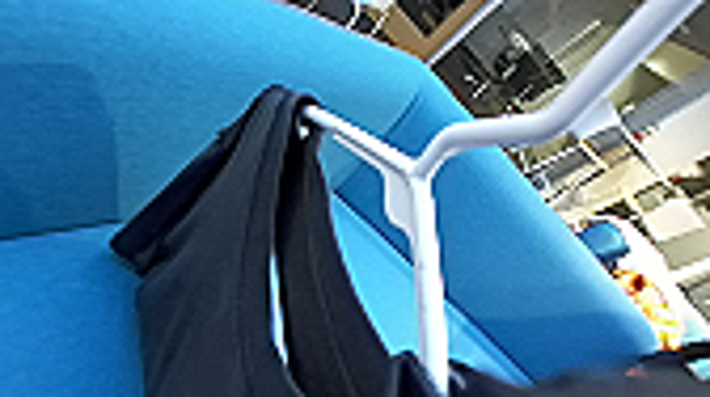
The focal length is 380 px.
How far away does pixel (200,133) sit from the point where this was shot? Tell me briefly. Roughly 48.0 cm from the viewpoint.
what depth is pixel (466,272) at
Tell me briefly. Around 94.4 cm.
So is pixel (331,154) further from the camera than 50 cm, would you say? Yep.
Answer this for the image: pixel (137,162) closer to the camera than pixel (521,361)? Yep.
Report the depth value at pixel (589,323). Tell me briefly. Depth: 94.3 cm.
